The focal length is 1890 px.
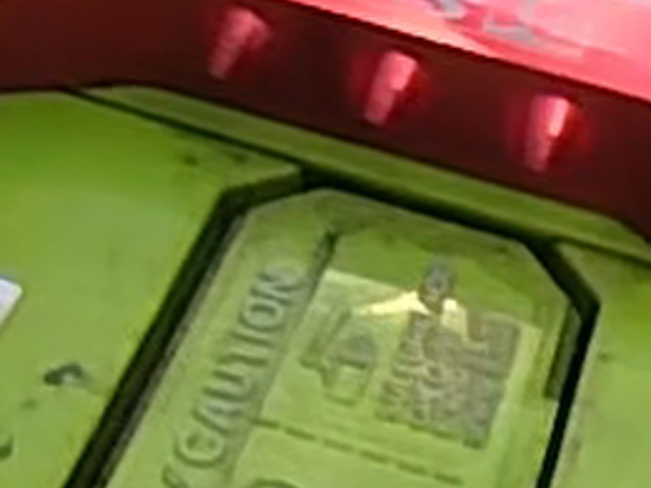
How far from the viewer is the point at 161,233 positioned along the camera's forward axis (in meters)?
0.22

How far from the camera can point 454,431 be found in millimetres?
206

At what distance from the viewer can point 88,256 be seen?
216 mm

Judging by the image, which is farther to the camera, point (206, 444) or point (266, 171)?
point (266, 171)

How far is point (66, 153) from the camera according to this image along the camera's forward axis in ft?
0.75

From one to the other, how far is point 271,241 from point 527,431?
39mm

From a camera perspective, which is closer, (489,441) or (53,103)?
(489,441)

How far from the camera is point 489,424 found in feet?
0.68

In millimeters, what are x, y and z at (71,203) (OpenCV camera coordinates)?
(-30, -5, 222)

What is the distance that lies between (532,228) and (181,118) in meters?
0.05

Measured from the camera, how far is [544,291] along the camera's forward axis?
0.733 ft

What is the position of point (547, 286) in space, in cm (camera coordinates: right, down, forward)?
(2.6, 0.5, 22.4)

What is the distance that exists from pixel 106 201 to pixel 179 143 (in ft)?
0.05

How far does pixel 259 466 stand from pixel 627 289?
5.2 centimetres

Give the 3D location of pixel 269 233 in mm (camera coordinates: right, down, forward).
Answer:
(-7, -1, 224)

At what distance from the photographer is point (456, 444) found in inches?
8.08

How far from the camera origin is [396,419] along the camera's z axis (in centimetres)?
20.7

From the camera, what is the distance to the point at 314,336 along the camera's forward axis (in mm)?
214

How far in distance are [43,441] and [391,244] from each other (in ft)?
0.16
